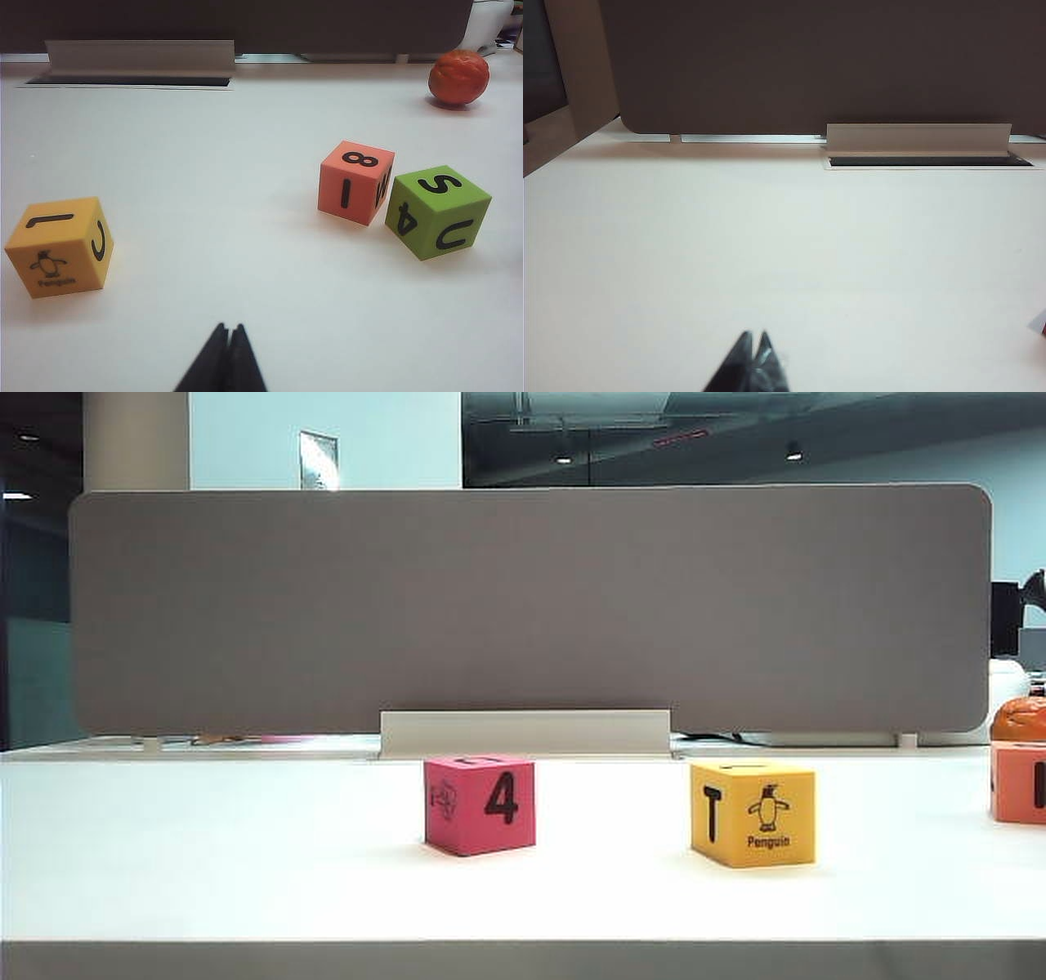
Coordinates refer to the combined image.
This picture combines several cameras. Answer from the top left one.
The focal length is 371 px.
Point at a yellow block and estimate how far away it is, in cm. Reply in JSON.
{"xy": [60, 246], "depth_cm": 25.0}
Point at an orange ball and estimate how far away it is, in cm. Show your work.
Location: (457, 78)
Opposite edges: (459, 49), (459, 106)
Size in the image = 106 - 49 = 57 px
Real size: about 7.7 cm
Depth = focal length * real size / size in the image = 371 * 7.7 / 57 = 50.1 cm
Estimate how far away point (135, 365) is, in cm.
22.8
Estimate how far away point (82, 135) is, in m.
0.492
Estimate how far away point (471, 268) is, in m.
0.287
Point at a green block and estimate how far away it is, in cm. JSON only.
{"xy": [437, 210], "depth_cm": 26.6}
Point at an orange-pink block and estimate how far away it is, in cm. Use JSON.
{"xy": [356, 182], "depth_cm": 31.4}
